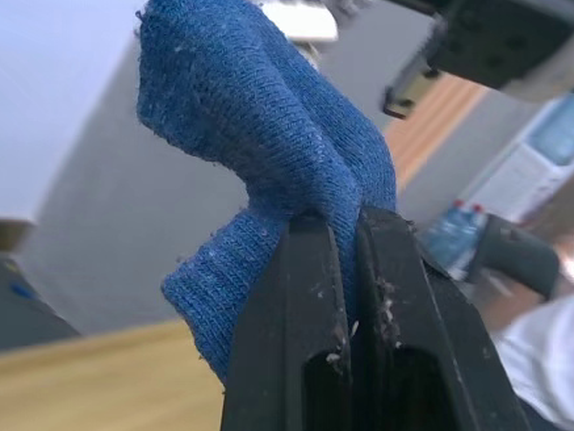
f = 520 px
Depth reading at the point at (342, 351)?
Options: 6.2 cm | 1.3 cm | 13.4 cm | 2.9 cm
6.2 cm
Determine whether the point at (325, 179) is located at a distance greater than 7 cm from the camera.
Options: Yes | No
Yes
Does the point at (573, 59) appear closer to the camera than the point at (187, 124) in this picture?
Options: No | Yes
No
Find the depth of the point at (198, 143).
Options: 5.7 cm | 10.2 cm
10.2 cm
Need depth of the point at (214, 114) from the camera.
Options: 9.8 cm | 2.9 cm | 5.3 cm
9.8 cm
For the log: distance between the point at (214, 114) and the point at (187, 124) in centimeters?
0.7 cm
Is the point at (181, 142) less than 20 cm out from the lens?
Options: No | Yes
Yes
